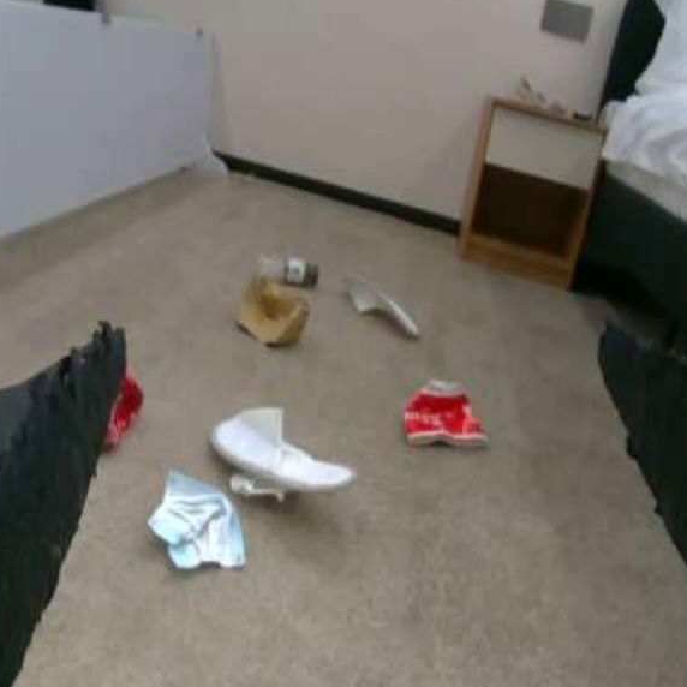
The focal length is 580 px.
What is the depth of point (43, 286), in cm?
126.5
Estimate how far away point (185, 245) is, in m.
1.661
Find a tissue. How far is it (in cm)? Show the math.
Location: (198, 521)
Endpoints: (148, 520), (242, 520)
Size in pixels = 242 - 148 = 94 px
Physical size: about 12.0 cm
Distance = focal length * physical size / size in pixels = 580 * 12.0 / 94 = 74.0 cm
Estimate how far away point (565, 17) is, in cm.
217.2
